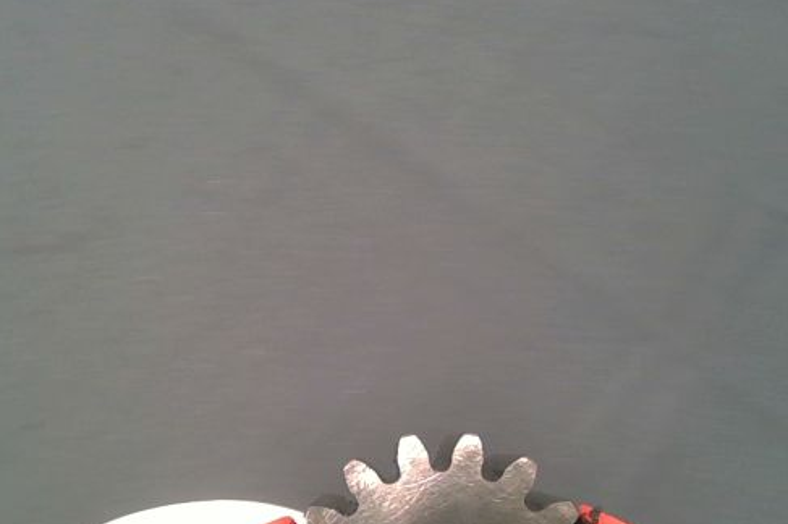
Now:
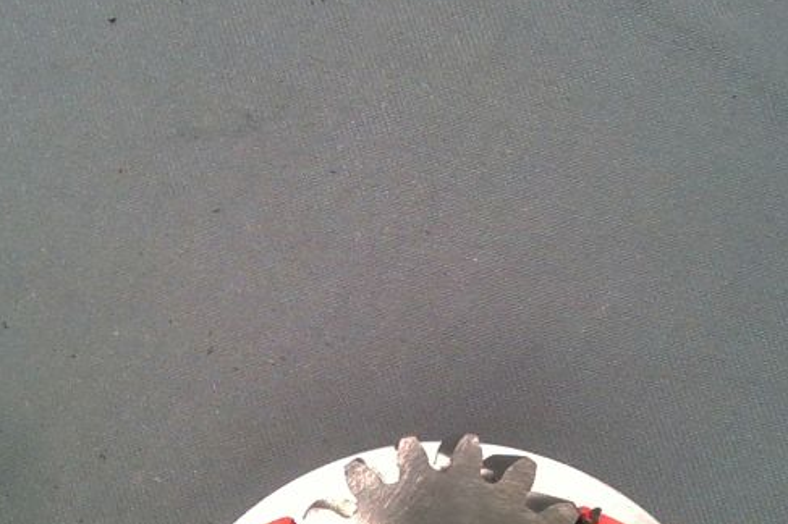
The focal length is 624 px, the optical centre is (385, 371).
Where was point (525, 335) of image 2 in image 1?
[290, 414]
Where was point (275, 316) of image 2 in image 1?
[86, 398]
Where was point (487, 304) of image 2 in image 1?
[261, 389]
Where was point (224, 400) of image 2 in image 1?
[39, 467]
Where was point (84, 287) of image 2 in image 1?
out of view
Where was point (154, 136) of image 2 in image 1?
out of view
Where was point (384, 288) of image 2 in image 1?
[177, 376]
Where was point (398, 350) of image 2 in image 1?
[187, 426]
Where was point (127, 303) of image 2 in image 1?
out of view
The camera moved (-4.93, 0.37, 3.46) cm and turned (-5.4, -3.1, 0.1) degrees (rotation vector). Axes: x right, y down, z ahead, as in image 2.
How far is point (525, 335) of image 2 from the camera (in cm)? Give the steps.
Same point in image 1: (290, 414)
Lens distortion: small
Without the rotation = (290, 414) rotated by (5.4, 3.1, -0.1) degrees = (325, 355)
Disparity in x = 325 - 525 = -200 px
Pixels from centre = 325 - 385 = -60 px
Depth = (focal length * move right - pixels from centre * move ahead) / disparity = (624 * (-4.93) - (-60) * 3.46) / (-200) = (-3076.32 - (-207.6)) / (-200) = -2868.72 / (-200) = 14.3 cm
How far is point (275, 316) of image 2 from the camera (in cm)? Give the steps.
Same point in image 1: (86, 398)
Lens distortion: small
Without the rotation = (86, 398) rotated by (5.4, 3.1, -0.1) degrees = (126, 340)
Disparity in x = 126 - 275 = -149 px
Pixels from centre = 126 - 385 = -259 px
Depth = (focal length * move right - pixels from centre * move ahead) / disparity = (624 * (-4.93) - (-259) * 3.46) / (-149) = (-3076.32 - (-896.14)) / (-149) = -2180.18 / (-149) = 14.6 cm
